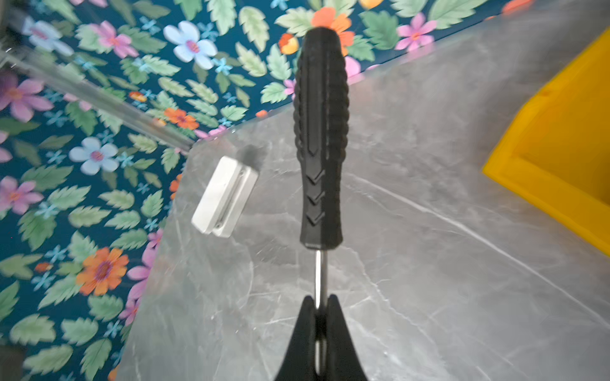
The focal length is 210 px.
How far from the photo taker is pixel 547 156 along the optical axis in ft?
0.699

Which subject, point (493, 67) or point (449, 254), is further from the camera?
point (493, 67)

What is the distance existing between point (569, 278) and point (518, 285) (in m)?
0.035

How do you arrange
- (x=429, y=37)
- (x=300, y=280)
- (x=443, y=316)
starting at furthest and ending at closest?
(x=429, y=37) → (x=300, y=280) → (x=443, y=316)

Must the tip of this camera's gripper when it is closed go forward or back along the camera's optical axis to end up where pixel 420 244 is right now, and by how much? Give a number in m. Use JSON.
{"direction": "forward", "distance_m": 0.154}

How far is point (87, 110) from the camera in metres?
0.541

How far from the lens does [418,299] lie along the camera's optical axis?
231mm

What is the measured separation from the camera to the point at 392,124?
1.054ft

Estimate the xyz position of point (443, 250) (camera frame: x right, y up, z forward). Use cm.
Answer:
(13.6, -6.9, 23.5)

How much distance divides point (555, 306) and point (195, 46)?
58.9cm

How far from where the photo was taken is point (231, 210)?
1.377 feet

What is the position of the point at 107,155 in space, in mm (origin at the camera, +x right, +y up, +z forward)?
(-561, 71, 566)

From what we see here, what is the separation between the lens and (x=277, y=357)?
0.291 meters

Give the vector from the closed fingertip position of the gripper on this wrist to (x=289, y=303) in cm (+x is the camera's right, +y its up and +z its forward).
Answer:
(-4.1, -11.2, 21.5)

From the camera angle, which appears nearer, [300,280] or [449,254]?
[449,254]

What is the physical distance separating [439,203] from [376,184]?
0.268ft

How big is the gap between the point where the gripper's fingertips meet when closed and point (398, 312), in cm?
18.7

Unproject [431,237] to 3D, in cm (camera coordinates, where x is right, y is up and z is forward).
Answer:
(12.9, -5.8, 24.5)

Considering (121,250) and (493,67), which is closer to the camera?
(493,67)

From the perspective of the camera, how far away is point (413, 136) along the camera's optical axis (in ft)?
0.977

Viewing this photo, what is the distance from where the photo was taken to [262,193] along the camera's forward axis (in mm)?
424

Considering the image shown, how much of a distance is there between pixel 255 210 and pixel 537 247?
391mm

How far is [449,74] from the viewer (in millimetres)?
301

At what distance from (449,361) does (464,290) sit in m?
0.063

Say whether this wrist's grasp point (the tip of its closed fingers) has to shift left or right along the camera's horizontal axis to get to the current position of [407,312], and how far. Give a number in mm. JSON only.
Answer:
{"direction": "right", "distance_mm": 97}

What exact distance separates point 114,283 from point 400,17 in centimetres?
83.6

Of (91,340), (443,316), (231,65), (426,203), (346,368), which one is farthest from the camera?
(91,340)
